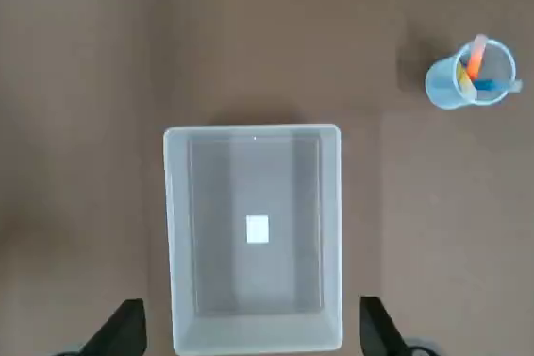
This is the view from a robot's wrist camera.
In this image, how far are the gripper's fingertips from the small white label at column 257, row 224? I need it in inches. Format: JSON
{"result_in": 17.5}
